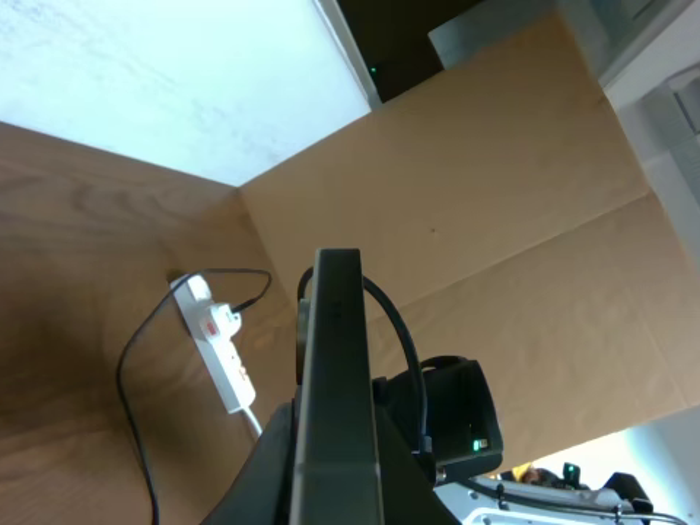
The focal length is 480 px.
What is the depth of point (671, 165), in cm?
297.1
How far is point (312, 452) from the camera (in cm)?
6.2
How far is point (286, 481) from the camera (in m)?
0.066
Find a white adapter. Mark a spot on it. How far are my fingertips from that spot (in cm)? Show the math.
Where the fingertips would meet: at (340, 430), depth ~ 9.5 cm
White adapter: at (213, 323), depth ~ 65.0 cm
Ahead = object depth - fingertip depth = 65.0 - 9.5 = 55.5 cm
Right of the fingertips ~ -18.0 cm
Down from the fingertips ~ 4.9 cm
Total distance = sqrt(ahead**2 + right**2 + down**2) = sqrt(55.5**2 + (-18.0)**2 + 4.9**2) = 58.6 cm
